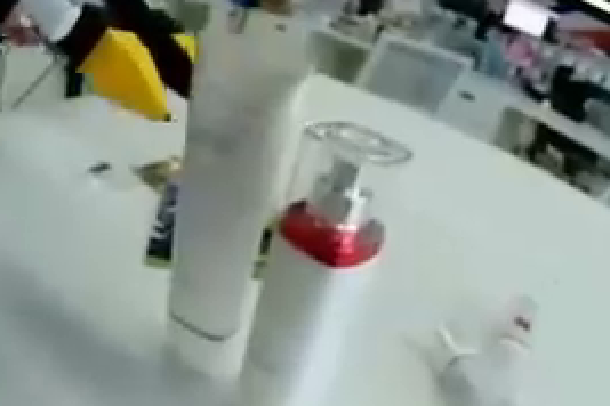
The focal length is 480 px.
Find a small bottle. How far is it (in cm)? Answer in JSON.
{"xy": [327, 249], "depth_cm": 19.0}
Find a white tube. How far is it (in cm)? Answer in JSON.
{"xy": [250, 60], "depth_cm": 19.2}
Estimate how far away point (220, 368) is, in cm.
28.6
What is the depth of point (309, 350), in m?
0.215
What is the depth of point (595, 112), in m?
3.001
